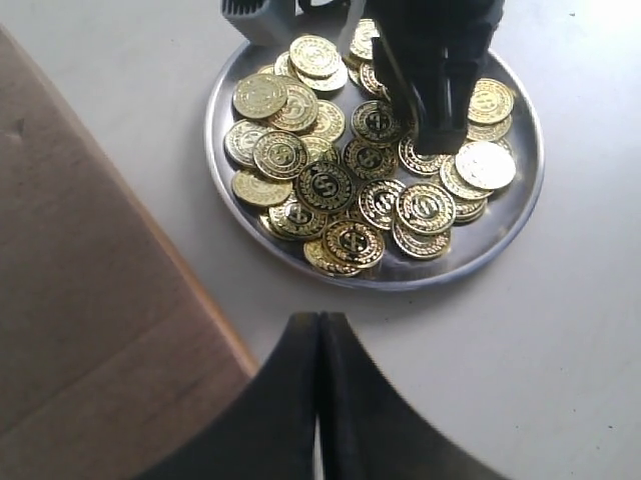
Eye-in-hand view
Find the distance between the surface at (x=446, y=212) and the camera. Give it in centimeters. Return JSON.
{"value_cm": 27.9}
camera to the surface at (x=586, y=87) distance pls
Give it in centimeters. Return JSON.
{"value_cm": 33.1}
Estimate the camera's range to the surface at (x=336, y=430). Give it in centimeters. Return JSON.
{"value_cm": 7.1}
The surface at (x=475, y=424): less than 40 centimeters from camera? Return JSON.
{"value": true}
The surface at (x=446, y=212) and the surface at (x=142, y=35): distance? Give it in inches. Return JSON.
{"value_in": 9.0}
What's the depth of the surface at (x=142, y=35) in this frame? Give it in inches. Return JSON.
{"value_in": 13.0}
